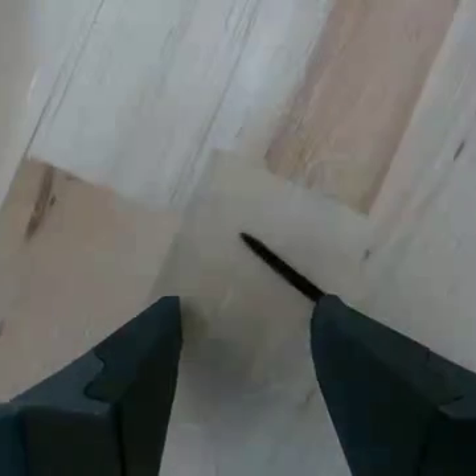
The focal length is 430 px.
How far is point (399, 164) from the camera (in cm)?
10.1
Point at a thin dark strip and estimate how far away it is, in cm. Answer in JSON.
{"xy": [279, 269], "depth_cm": 10.1}
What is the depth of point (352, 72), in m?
0.100
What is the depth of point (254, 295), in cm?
10.1
